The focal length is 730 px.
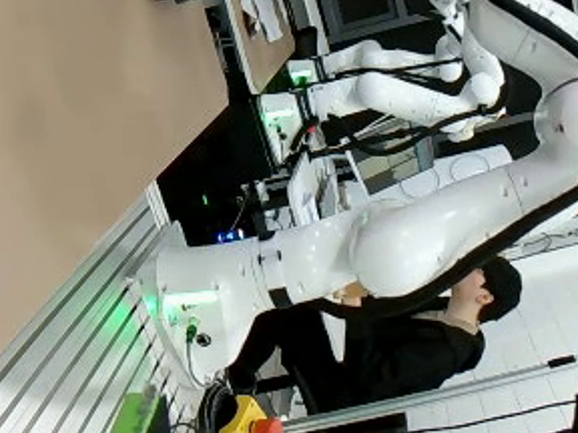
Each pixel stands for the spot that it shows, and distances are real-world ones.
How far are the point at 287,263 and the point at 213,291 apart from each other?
0.112 meters

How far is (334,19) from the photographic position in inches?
195.43

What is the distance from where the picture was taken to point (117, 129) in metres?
0.672

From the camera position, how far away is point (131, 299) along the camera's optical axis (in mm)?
944

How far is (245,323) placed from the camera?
1.069 m

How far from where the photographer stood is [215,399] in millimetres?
1066

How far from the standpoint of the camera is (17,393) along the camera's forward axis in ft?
2.162

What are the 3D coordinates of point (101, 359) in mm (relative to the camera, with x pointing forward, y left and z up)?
(831, 224, -168)

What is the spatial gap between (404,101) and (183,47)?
1292 millimetres

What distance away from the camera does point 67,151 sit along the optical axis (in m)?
0.558

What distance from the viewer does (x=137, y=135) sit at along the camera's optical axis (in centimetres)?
72.6

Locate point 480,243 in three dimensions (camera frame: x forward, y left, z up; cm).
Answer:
(99.5, -26.8, -3.9)

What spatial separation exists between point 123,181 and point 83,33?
0.466ft

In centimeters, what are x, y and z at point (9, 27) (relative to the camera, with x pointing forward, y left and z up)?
(49.8, 20.9, 13.7)

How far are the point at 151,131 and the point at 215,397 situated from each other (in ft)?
1.542

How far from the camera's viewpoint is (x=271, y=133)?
207.3 cm
